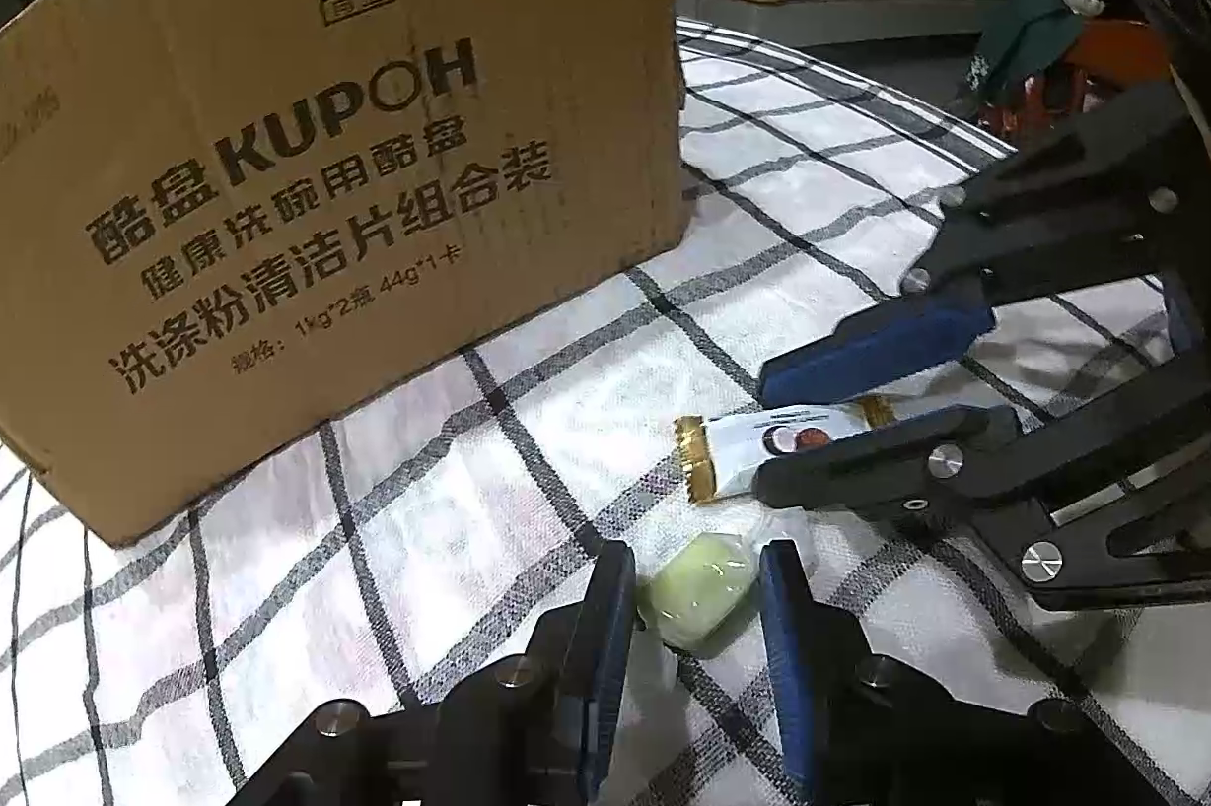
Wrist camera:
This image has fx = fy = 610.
Suppose a robot must pull the cardboard box near 360,110, not push it, so it lines up with the image centre. Which side of the cardboard box near 360,110 should the gripper hold, right or left?
Options: left | right
Answer: right
Would lifting the cardboard box near 360,110 straight up in the picture leave it on the left side of the image?
Options: yes | no
Answer: yes
